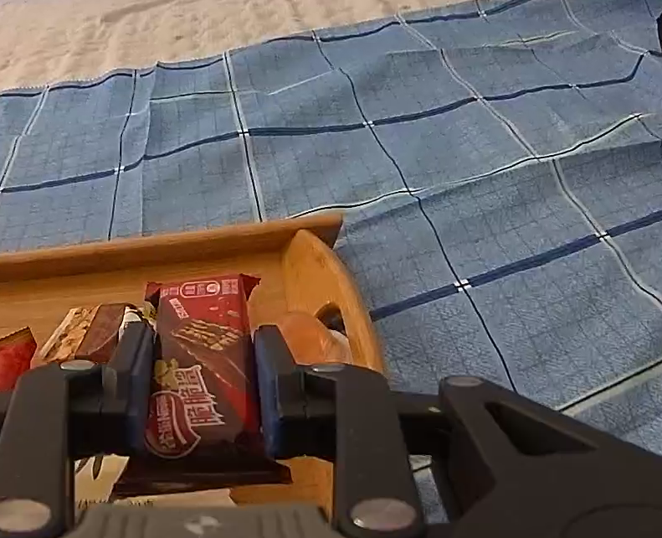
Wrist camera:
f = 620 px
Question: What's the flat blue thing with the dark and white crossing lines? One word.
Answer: Cloth

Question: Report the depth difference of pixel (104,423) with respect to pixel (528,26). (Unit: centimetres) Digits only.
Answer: -56.0

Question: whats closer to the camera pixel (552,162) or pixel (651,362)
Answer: pixel (651,362)

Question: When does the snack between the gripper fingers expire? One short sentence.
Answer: I can't tell its expiry date from this photo.

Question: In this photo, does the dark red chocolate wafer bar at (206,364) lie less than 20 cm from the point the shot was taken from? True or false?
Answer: True

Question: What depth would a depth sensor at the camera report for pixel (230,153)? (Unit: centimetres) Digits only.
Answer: 47.9

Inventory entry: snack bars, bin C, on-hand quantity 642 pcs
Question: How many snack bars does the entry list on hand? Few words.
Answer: 642 pcs

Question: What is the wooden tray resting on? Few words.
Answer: On the blue checked cloth

